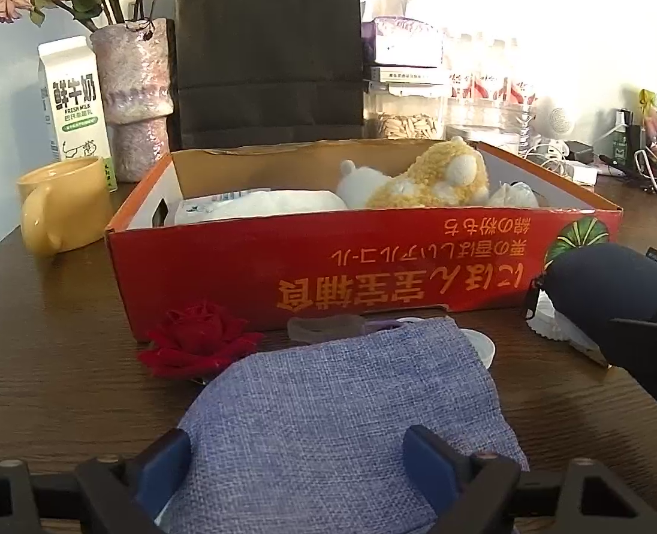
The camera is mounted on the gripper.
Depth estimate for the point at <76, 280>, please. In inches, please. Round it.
13
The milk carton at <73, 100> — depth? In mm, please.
488
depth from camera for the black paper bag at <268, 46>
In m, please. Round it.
0.55
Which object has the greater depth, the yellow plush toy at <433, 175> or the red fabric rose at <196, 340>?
yellow plush toy
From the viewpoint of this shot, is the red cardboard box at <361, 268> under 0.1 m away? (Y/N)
N
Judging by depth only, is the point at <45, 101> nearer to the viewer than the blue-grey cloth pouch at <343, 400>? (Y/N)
N
